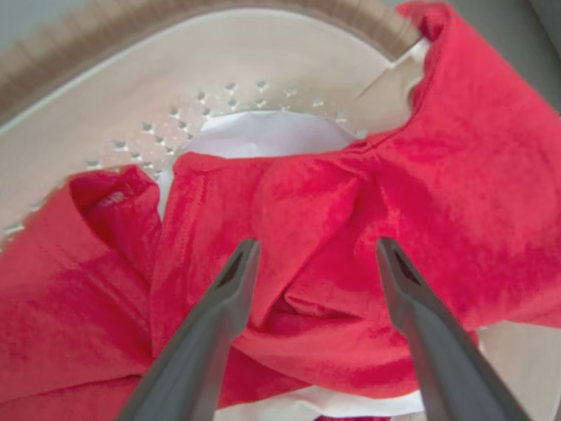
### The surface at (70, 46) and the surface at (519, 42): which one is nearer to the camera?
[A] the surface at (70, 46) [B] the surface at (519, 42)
A

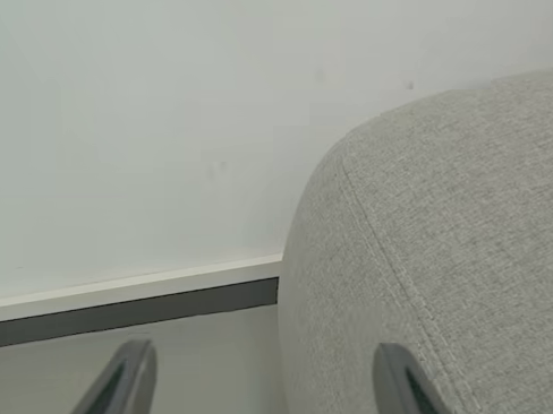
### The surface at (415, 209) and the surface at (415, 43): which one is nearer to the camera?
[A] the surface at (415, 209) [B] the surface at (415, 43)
A

